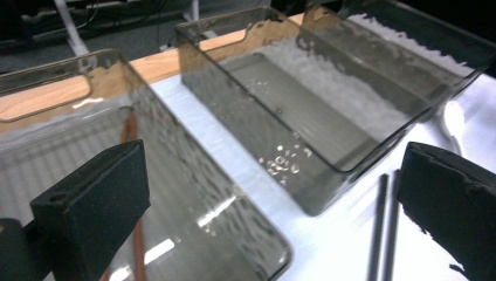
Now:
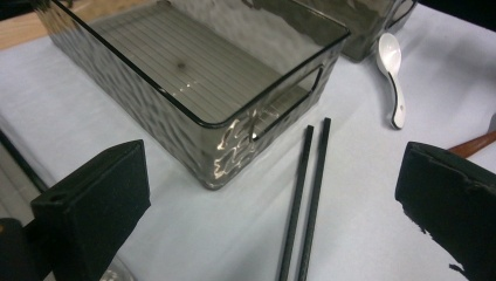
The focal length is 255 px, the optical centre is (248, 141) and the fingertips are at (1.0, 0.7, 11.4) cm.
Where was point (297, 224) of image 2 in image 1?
[381, 247]
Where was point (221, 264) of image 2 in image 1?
[324, 272]
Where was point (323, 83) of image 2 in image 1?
[400, 142]
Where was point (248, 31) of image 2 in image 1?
[334, 89]
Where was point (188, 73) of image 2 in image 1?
[284, 116]
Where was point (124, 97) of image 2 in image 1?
[247, 133]
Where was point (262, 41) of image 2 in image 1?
[346, 99]
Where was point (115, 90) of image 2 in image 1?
[239, 126]
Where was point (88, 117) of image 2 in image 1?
[213, 145]
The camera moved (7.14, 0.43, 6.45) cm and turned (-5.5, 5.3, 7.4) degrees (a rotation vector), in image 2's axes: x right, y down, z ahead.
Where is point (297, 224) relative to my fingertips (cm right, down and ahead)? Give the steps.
Match in image 1: (381, 247)
Lens distortion: small
Without the rotation = (381, 247) rotated by (5.5, -5.3, -7.4) degrees = (359, 201)
Disparity in x = 359 - 297 = 62 px
Pixels from centre = 359 - 248 = 111 px
Depth = (focal length * move right - pixels from centre * move ahead) / disparity = (255 * 7.14 - 111 * 6.45) / 62 = (1820.7 - 715.95) / 62 = 1104.75 / 62 = 17.8 cm
Right of the camera = (x - centre x) * depth / focal length = (297 - 248) * 17.8 / 255 = 3.4 cm
Down from the camera = (y - centre y) * depth / focal length = (224 - 141) * 17.8 / 255 = 5.8 cm
From the fingertips = (right, down, depth) - fingertips = (3.4, 5.8, 17.8) - (1.0, 0.7, 11.4) = (2.4, 5.1, 6.4) cm
Between the fingers? no
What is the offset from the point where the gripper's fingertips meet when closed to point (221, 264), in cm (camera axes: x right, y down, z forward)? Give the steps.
Match in image 1: (324, 272)
Lens distortion: small
Without the rotation = (324, 272) rotated by (5.5, -5.3, -7.4) degrees = (310, 231)
Disparity in x = 310 - 221 = 89 px
Pixels from centre = 310 - 248 = 62 px
Depth = (focal length * move right - pixels from centre * move ahead) / disparity = (255 * 7.14 - 62 * 6.45) / 89 = (1820.7 - 399.9) / 89 = 1420.8 / 89 = 16.0 cm
Right of the camera = (x - centre x) * depth / focal length = (221 - 248) * 16.0 / 255 = -1.7 cm
Down from the camera = (y - centre y) * depth / focal length = (264 - 141) * 16.0 / 255 = 7.7 cm
From the fingertips = (right, down, depth) - fingertips = (-1.7, 7.7, 16.0) - (1.0, 0.7, 11.4) = (-2.7, 7.0, 4.6) cm
Between the fingers? no
